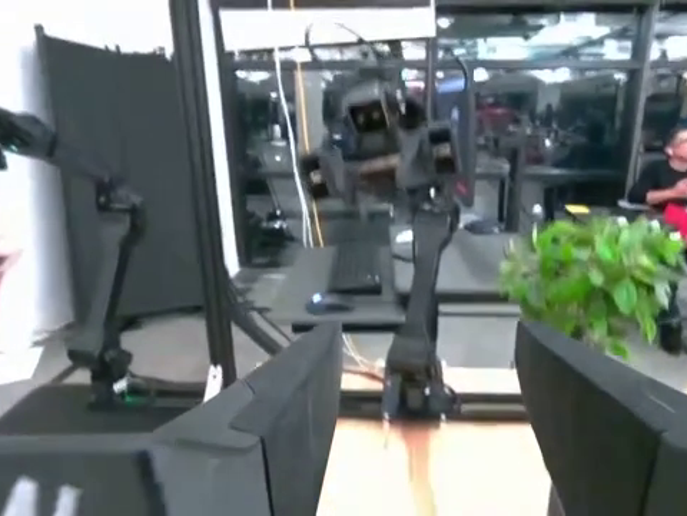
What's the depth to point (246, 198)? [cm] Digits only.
430.2
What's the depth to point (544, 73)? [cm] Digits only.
365.0
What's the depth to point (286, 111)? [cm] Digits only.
384.2
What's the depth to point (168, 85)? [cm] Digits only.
335.7
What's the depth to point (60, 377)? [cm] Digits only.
271.7
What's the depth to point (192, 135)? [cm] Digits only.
74.8
